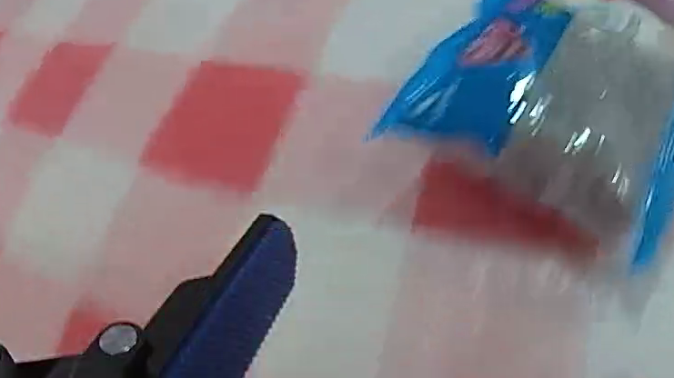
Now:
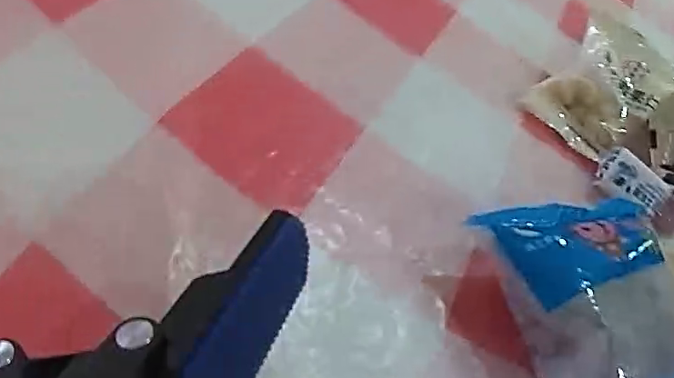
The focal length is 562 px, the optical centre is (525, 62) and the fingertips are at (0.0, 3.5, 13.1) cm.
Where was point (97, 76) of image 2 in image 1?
[92, 157]
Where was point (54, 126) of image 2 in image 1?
[72, 212]
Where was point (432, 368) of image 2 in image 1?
[411, 278]
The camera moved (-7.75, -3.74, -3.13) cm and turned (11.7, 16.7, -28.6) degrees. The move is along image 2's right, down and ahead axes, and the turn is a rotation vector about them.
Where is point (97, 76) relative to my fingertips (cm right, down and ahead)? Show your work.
Match in image 1: (92, 157)
Lens distortion: too large to triangulate
Depth ~ 14.6 cm
Right of the camera ~ -14.2 cm
Down from the camera ~ 0.5 cm
Offset = (right, down, depth) - fingertips = (-14.2, 0.5, 14.6) - (0.0, 3.5, 13.1) = (-14.2, -3.0, 1.5) cm
Between the fingers? no
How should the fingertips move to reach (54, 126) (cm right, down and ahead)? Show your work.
Match in image 1: (72, 212)
Lens distortion: too large to triangulate
Depth ~ 12.4 cm
Right of the camera ~ -14.3 cm
Down from the camera ~ 2.0 cm
Offset = (right, down, depth) - fingertips = (-14.3, 2.0, 12.4) - (0.0, 3.5, 13.1) = (-14.3, -1.5, -0.7) cm
Between the fingers? no
